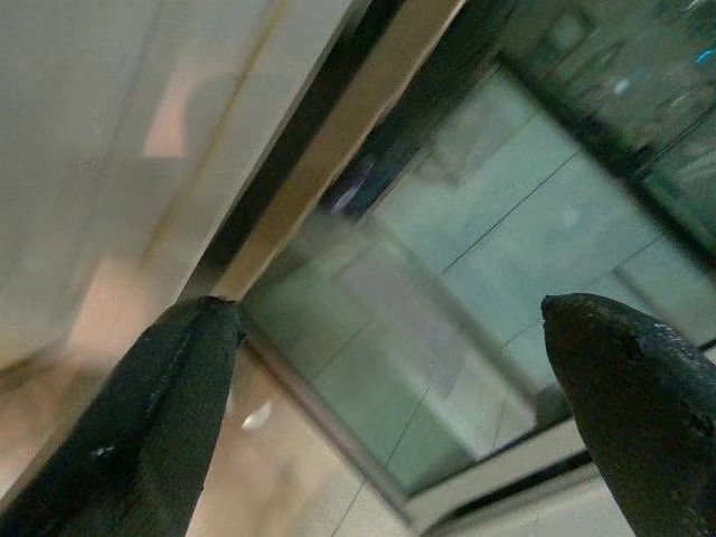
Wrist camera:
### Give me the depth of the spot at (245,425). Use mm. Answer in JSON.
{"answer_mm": 908}

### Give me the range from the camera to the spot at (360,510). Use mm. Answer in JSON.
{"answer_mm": 959}

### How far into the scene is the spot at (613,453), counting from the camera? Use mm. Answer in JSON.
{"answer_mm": 78}

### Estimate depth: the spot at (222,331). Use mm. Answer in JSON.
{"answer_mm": 87}

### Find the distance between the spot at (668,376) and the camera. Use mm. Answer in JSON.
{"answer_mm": 67}

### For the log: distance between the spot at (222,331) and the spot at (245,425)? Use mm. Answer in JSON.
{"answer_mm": 901}

